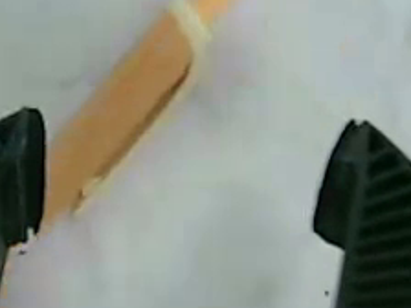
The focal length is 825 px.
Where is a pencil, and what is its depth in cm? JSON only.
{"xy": [140, 87], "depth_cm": 17.3}
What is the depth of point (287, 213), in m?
0.165
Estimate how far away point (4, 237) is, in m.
0.120
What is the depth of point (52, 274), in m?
0.184
